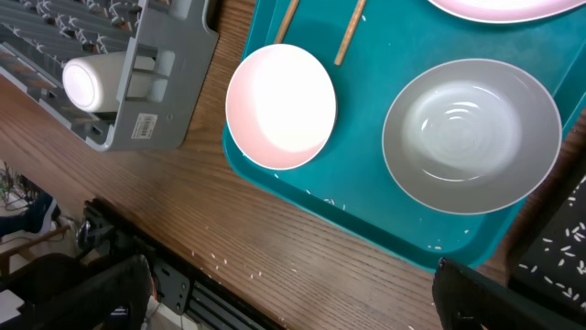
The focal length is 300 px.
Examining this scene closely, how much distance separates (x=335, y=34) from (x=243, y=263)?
0.996 feet

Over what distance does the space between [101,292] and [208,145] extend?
0.333 metres

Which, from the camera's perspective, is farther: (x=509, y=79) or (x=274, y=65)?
(x=274, y=65)

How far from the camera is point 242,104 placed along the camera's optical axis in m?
0.315

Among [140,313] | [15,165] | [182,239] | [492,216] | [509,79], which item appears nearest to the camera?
[140,313]

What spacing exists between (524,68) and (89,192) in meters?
0.630

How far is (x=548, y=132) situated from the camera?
0.696ft

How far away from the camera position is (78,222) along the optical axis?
0.550 meters

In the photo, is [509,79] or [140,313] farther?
[509,79]

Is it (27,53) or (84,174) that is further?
(84,174)

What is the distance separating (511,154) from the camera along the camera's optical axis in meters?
0.247

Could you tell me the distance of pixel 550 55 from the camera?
0.233 metres

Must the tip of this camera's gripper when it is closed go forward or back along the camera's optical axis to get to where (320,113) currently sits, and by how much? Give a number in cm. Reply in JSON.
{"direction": "forward", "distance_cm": 19.7}

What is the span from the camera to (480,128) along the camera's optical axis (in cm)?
25.6

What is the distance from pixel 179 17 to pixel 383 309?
37.9cm

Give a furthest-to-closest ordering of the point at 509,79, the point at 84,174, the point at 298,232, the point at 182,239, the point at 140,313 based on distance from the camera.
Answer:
the point at 84,174
the point at 182,239
the point at 298,232
the point at 509,79
the point at 140,313

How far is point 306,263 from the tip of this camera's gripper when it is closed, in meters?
0.277

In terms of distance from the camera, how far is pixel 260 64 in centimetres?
29.7

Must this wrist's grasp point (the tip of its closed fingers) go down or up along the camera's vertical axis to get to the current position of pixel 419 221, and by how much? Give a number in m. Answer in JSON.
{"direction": "down", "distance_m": 0.022}

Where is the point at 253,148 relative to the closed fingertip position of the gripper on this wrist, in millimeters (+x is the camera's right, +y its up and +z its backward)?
(-39, 50, -219)

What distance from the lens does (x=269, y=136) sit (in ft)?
1.062

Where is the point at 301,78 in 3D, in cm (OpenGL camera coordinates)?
(1.1, 8.4, -29.3)

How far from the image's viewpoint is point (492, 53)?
24.8 cm

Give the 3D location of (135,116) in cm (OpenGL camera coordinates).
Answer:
(-17.0, 5.1, -32.3)

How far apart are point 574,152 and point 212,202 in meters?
0.379

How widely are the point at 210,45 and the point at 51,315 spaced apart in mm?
344

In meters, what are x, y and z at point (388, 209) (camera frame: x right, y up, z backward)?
(0.101, -0.047, -0.305)
